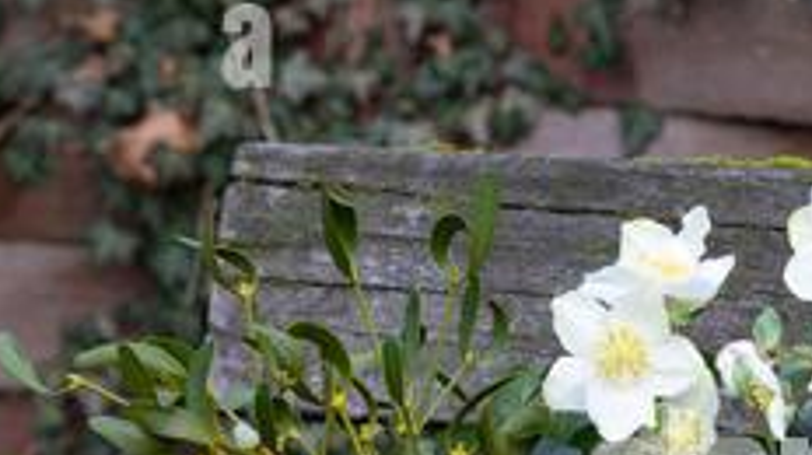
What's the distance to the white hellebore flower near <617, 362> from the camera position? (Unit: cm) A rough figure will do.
176
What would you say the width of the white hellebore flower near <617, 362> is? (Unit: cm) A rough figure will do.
6
